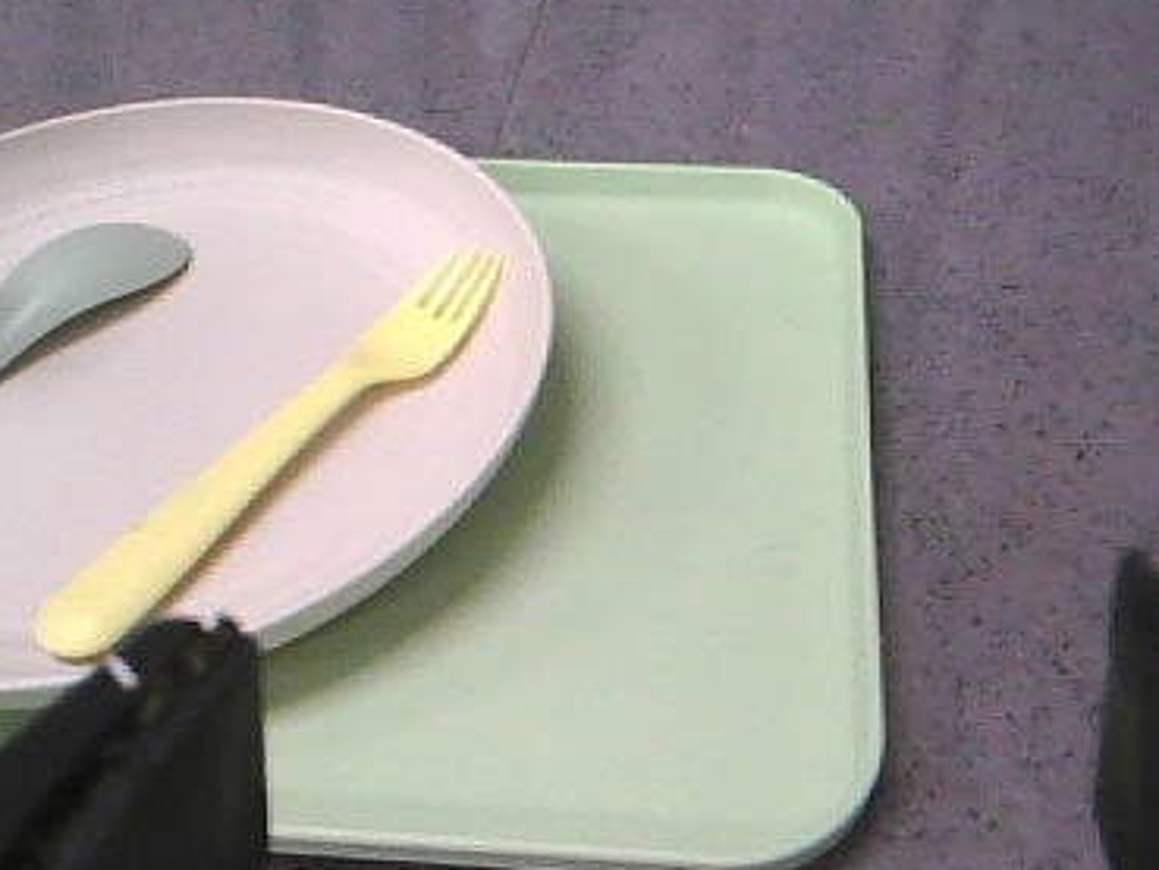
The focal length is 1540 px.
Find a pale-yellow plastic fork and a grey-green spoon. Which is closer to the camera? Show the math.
Pale-yellow plastic fork: pixel (95, 610), depth ≈ 37.2 cm
Grey-green spoon: pixel (95, 265), depth ≈ 46.8 cm
Compare the depths: 37.2 < 46.8
Closer to the camera: pale-yellow plastic fork
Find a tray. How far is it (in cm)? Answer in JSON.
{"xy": [620, 676], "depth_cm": 35.5}
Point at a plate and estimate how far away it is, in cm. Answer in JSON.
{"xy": [312, 212], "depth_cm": 49.8}
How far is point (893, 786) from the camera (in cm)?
33.2
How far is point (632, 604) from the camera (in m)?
0.373
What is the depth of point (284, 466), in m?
0.409
